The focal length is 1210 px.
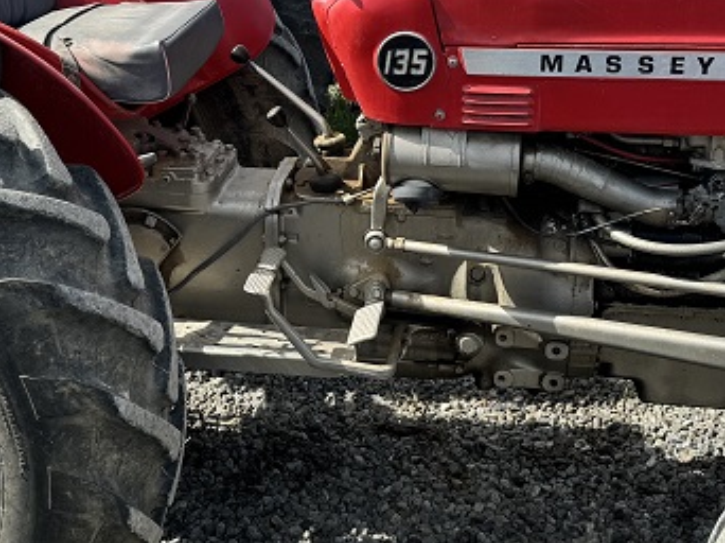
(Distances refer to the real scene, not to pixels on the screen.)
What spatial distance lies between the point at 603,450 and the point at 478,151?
3.43ft

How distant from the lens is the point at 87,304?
5.93 ft

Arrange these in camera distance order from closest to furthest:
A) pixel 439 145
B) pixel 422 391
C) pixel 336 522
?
pixel 439 145, pixel 336 522, pixel 422 391

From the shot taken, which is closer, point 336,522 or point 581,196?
point 581,196

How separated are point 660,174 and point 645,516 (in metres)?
0.85

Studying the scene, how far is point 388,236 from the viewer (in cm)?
236

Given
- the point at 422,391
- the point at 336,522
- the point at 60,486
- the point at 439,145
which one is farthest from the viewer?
the point at 422,391

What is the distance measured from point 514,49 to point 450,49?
11 cm

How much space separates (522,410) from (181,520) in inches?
36.7

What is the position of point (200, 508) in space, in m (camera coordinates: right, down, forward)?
(-0.36, 0.52, 2.70)

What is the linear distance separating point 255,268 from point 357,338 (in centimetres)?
29

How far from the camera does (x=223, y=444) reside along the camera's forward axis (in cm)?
293

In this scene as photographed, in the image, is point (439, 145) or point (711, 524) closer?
point (439, 145)

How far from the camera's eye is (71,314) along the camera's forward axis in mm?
1806

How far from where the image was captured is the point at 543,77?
213 cm

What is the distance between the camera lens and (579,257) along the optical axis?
231cm

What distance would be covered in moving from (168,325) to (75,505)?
0.31m

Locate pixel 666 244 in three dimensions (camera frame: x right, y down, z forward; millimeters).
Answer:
(554, -49, 2199)

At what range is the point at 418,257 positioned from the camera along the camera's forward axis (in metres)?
2.38

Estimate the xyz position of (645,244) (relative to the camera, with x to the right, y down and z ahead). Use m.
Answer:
(0.51, -0.05, 2.18)

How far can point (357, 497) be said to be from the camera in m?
2.74

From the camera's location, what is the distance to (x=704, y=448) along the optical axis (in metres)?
2.94

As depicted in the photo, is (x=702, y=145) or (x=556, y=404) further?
(x=556, y=404)
